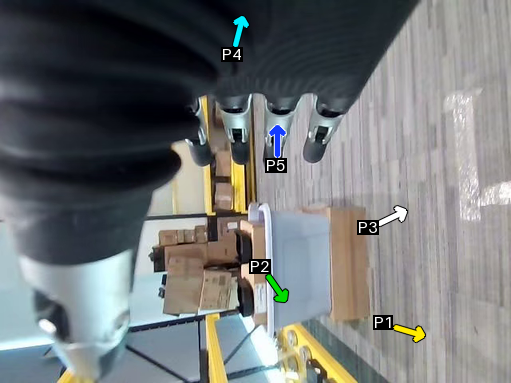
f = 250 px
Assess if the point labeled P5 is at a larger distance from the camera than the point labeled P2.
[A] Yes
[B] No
[B] No
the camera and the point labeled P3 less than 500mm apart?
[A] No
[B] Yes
[A] No
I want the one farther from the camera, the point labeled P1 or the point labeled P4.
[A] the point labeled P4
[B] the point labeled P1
[B] the point labeled P1
